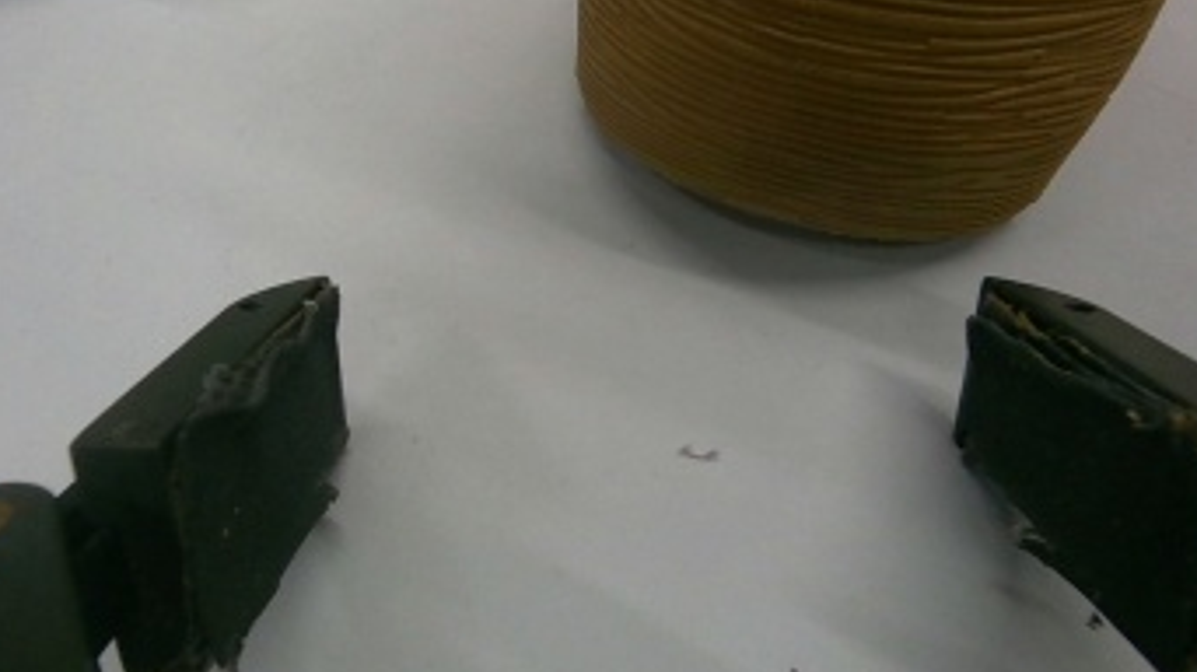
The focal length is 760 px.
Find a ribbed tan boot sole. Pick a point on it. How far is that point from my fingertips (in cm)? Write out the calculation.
Where the fingertips would meet: at (643, 320), depth ≈ 11.2 cm
Ribbed tan boot sole: at (859, 40), depth ≈ 8.9 cm
Ahead = object depth - fingertip depth = 8.9 - 11.2 = -2.3 cm
Right of the fingertips ≈ 2.4 cm
Down from the fingertips ≈ -3.4 cm
Total distance = sqrt(ahead^2 + right^2 + down^2) = sqrt((-2.3)^2 + 2.4^2 + (-3.4)^2) = 4.8 cm
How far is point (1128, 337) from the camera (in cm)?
7.2
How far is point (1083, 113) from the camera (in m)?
0.100
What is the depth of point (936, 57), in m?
0.089
